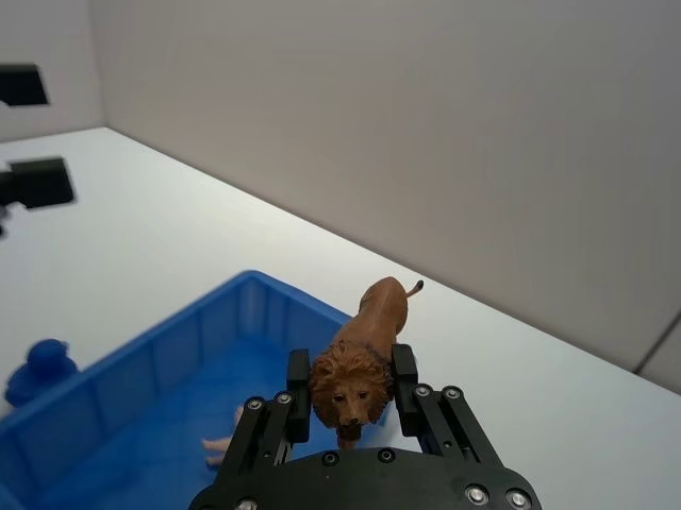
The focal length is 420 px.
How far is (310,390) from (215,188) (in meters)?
0.582

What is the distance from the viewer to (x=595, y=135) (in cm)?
40.2

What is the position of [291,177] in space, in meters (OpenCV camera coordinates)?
(-0.072, -0.118, 0.635)

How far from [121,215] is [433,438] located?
1.861 feet

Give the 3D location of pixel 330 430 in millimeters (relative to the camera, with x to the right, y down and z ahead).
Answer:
(-7, 145, 345)

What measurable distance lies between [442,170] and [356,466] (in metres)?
0.437

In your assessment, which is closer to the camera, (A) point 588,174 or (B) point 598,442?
(B) point 598,442

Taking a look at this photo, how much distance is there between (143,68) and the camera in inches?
28.13

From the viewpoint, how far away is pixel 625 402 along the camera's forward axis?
0.424 metres

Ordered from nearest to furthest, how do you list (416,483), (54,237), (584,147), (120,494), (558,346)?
(416,483) → (120,494) → (584,147) → (558,346) → (54,237)

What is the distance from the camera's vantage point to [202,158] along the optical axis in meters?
0.723

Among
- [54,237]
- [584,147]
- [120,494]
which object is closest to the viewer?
[120,494]

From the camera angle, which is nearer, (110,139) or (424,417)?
(424,417)

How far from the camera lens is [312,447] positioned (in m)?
0.330

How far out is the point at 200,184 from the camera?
2.245 feet

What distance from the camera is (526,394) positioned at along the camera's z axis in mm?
415

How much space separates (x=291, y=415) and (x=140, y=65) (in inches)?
29.94

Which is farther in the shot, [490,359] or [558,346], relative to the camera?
[558,346]

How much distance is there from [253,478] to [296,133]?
543 millimetres

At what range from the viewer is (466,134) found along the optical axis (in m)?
0.469

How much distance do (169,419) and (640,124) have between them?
0.483 meters

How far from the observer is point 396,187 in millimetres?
544

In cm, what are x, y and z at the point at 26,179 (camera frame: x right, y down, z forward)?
(-11.8, -2.9, 15.7)
